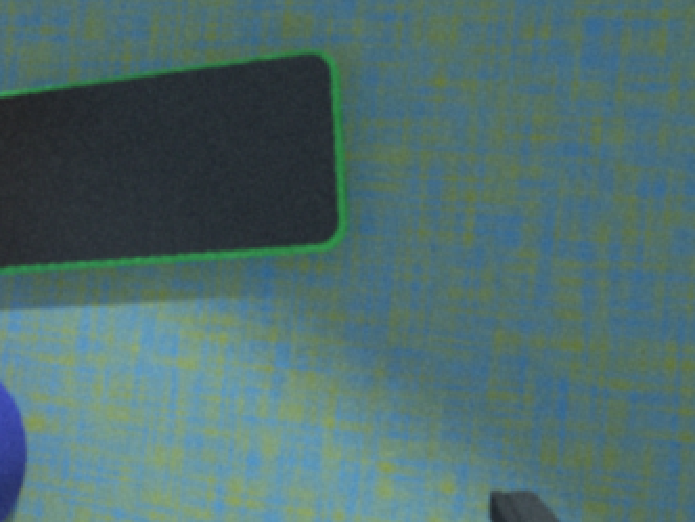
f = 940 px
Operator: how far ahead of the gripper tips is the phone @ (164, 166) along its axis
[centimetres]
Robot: 19.2
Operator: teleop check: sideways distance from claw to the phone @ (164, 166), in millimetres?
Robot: 23 left
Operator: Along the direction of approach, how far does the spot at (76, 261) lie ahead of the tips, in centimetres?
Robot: 19.1
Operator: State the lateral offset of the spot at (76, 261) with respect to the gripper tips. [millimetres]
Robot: 56 left
